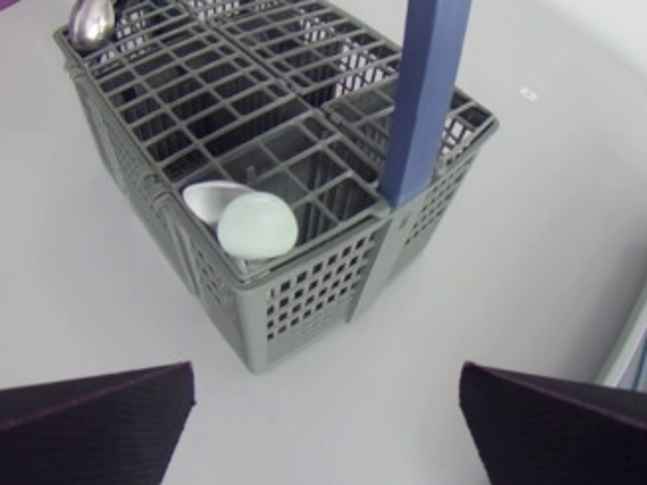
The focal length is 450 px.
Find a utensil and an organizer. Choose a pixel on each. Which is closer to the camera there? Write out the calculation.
Utensil: at (256, 222), depth ≈ 13.6 cm
Organizer: at (246, 90), depth ≈ 19.2 cm
Compare the depths: 13.6 < 19.2
Answer: utensil
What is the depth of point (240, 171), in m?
0.184
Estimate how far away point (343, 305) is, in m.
0.240
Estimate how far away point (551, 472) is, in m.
0.068
